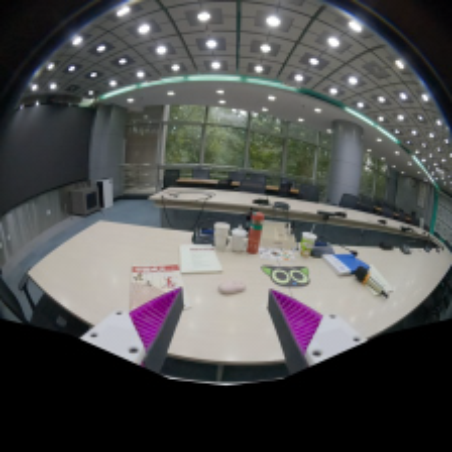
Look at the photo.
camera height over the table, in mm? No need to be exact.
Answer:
454 millimeters
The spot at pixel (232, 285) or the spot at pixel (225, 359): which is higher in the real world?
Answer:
the spot at pixel (232, 285)
